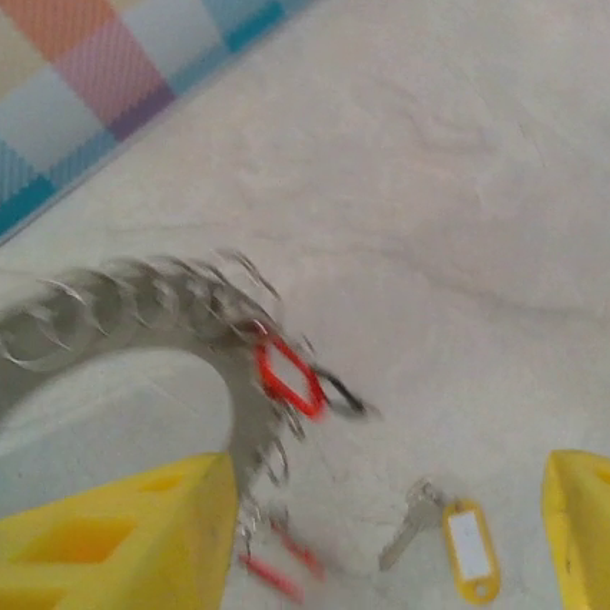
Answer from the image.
Toward the yellow tag seen at (x=460, y=541): must the red tag seen at (x=288, y=375) shift left or right in the frame?
Answer:
right
Quick one: in the image, is the red tag seen at (x=288, y=375) down or up from the yellow tag seen at (x=460, y=541)?
Answer:
up
Assess: does a 0.19 m forward motion of the gripper take the fingertips past the yellow tag seen at (x=460, y=541)?
Answer:
yes
